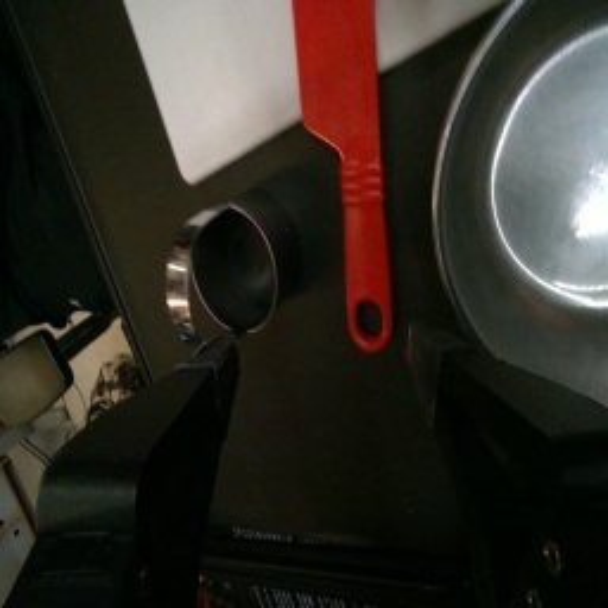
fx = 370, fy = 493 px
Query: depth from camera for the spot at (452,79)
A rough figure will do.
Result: Approximately 16cm
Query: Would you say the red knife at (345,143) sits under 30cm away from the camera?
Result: Yes
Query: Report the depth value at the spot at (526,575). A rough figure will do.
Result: Approximately 8cm
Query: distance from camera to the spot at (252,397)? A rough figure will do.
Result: Approximately 26cm
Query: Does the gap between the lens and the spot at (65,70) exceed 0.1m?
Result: Yes
